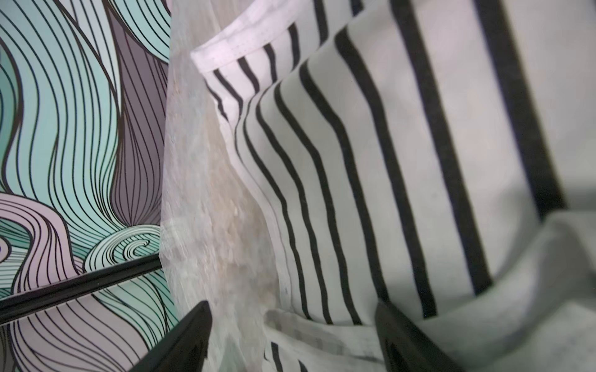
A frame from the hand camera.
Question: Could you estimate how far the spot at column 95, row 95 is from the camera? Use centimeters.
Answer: 27.0 cm

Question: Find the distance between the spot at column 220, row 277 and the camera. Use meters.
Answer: 0.238 m

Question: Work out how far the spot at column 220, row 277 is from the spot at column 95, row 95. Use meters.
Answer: 0.272 m

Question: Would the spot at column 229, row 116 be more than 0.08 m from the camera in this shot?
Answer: Yes

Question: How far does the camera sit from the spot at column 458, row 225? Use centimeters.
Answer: 6.9 cm

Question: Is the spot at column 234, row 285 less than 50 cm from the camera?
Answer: Yes

